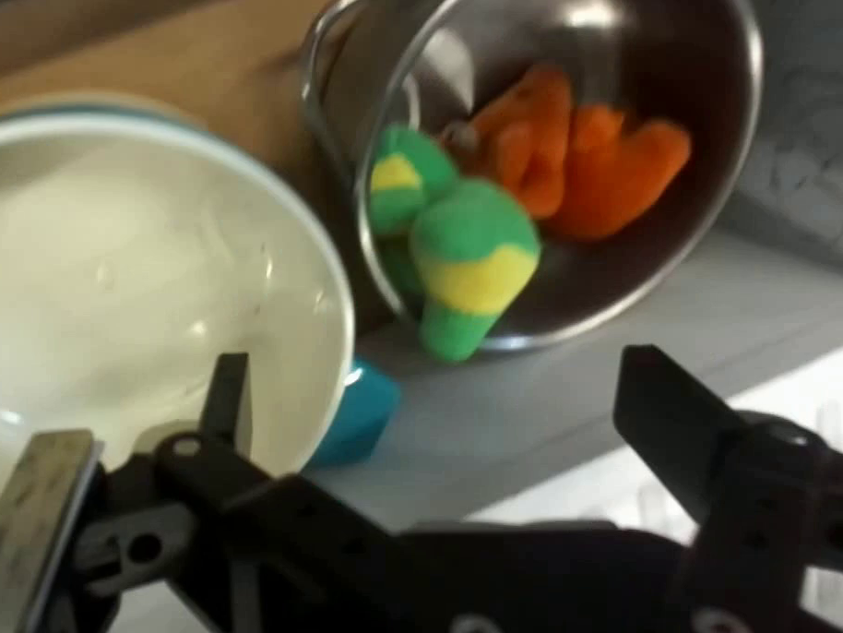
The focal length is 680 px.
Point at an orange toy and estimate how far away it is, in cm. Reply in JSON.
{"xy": [623, 165], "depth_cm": 20.0}
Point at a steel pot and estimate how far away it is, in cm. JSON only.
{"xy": [647, 31], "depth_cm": 19.2}
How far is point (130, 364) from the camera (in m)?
0.222
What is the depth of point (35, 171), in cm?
18.8
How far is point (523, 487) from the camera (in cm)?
18.2
